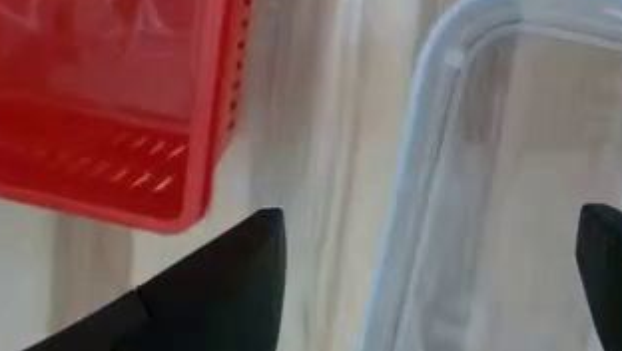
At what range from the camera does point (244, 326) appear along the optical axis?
3.37 inches

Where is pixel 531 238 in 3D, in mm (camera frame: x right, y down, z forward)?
(81, 23, 233)

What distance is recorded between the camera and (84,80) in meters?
0.249

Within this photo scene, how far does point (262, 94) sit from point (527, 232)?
11.0cm

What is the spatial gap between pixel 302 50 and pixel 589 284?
0.515 feet

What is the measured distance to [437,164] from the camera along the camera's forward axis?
234mm

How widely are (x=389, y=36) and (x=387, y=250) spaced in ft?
0.263

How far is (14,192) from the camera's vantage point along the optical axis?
7.68 inches

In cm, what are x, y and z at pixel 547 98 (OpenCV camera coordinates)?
(8.4, -2.7, 22.0)

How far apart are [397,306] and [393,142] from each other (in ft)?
0.210

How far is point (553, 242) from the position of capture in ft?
0.760

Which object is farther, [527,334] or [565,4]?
[527,334]

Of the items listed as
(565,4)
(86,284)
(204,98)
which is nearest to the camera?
(204,98)

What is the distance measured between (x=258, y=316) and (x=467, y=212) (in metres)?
0.159

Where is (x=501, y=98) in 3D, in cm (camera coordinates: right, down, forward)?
(6.8, -2.7, 22.4)

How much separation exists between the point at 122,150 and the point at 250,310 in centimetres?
15.4

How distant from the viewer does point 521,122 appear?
224 millimetres

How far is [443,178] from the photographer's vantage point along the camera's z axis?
0.235 m

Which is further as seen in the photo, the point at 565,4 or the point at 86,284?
the point at 86,284

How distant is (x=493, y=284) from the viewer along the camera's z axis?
0.789 ft

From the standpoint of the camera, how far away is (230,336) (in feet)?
0.265

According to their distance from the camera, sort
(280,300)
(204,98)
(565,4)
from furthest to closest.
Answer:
1. (565,4)
2. (204,98)
3. (280,300)

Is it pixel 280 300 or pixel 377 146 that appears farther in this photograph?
pixel 377 146
